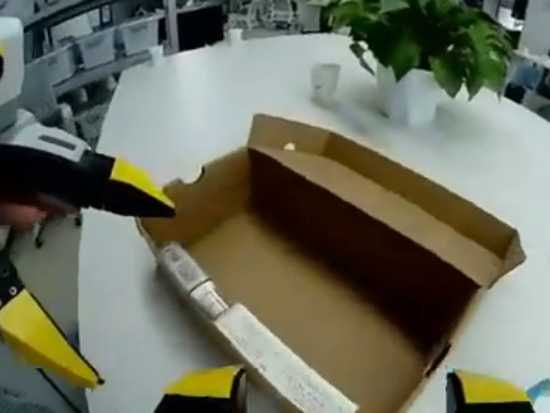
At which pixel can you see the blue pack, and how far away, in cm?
[540, 398], 13.5 cm

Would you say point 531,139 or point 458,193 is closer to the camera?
point 458,193

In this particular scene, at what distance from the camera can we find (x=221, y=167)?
0.351m

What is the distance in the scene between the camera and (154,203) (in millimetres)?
183

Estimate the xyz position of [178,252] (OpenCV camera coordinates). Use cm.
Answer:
(-10.4, 4.7, 32.3)

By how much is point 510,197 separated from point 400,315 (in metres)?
0.317

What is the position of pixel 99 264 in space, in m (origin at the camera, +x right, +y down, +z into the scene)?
(-0.232, 0.068, 0.359)

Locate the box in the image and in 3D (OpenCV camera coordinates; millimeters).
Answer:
(343, 276), at (70, 72, 314)

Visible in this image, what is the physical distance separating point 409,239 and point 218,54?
127.2 centimetres

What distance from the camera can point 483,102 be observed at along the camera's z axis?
76.3 centimetres

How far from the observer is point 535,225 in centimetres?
34.8

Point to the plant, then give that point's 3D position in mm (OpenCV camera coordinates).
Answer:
(425, 38), at (249, -309, 458)

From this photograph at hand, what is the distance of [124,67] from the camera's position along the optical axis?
5.688 feet

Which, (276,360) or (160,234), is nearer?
(276,360)

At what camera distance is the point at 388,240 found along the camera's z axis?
25.2cm

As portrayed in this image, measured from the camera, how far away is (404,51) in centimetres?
43.8

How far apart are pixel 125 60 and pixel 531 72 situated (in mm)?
4290

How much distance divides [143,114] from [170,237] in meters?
0.534

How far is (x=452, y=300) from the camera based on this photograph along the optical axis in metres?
0.213
